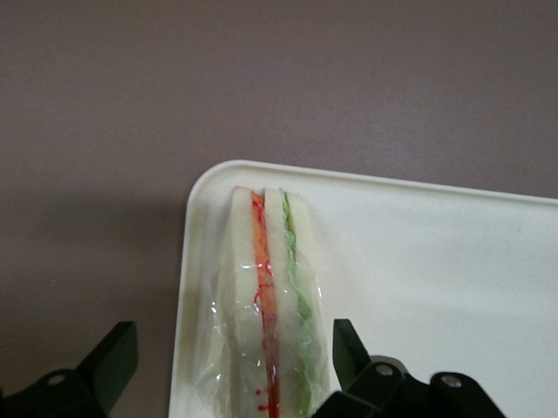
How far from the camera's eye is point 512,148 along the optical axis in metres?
0.241

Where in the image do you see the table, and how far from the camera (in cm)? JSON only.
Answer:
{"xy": [174, 86], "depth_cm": 22.8}

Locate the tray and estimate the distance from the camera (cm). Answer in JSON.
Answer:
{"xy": [453, 287], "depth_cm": 24.6}

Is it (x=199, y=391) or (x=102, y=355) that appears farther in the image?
(x=199, y=391)

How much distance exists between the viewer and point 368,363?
0.115 metres

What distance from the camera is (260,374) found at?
16.5 centimetres

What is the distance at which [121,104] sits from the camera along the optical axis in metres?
0.227

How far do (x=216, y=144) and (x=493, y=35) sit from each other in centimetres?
20.7

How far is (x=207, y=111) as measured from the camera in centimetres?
23.0

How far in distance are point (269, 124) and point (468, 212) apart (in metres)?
0.155

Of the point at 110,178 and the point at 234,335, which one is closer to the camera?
the point at 234,335

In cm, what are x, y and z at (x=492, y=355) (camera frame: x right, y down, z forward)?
(15.8, 10.7, 25.1)

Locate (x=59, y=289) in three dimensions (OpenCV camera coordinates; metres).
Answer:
(-0.156, 0.053, 0.236)

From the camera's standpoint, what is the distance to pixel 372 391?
0.313ft

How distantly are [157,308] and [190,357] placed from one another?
42 millimetres

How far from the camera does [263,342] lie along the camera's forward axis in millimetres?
171

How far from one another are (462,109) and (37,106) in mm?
292

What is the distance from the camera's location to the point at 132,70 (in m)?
0.226

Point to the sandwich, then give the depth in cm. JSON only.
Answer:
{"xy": [266, 305], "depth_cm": 18.1}
